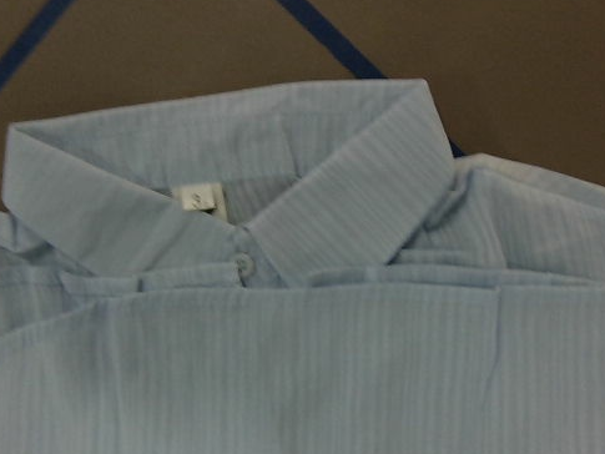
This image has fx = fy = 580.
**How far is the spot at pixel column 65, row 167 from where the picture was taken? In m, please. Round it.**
0.28 m

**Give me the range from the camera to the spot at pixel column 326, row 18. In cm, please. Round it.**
27 cm

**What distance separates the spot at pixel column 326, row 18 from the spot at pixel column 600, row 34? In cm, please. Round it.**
12 cm

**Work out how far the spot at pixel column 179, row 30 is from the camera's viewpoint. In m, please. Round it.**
0.28 m

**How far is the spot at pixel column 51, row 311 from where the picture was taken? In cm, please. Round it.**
29 cm

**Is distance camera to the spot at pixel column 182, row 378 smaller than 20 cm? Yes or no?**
no

